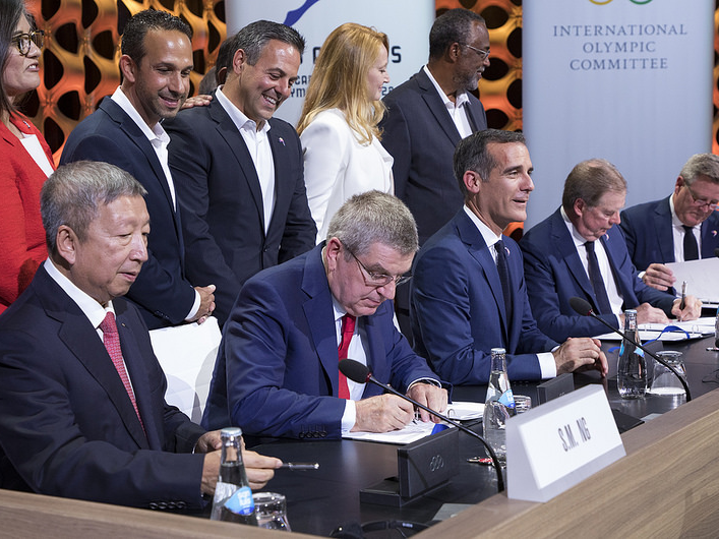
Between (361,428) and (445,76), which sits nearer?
(361,428)

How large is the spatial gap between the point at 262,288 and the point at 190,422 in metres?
0.37

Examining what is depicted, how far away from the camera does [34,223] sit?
235cm

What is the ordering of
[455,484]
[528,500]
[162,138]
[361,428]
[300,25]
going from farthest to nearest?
[300,25], [162,138], [361,428], [455,484], [528,500]

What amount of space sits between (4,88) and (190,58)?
738 mm

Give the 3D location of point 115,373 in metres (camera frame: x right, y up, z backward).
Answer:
(-0.48, -0.20, -1.86)

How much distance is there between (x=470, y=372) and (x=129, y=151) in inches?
46.0

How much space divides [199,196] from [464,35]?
60.3 inches

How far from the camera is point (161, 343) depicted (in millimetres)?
2434

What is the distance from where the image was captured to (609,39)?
206 inches

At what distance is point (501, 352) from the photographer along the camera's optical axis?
1.98m

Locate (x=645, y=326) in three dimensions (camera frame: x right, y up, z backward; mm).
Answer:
(1019, -205, -3397)

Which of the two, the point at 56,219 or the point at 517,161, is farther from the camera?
the point at 517,161

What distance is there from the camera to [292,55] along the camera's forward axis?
3194 millimetres

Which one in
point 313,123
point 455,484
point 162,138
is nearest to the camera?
point 455,484

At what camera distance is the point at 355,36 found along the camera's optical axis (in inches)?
137

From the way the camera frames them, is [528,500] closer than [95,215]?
Yes

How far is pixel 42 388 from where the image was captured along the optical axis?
1.71 m

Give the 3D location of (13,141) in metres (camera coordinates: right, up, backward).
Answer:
(-0.84, 0.31, -2.33)

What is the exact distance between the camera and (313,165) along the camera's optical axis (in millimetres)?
3545

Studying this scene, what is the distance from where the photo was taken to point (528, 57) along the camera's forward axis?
17.5ft

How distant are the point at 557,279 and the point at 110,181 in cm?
210

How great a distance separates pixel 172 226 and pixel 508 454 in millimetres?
1721
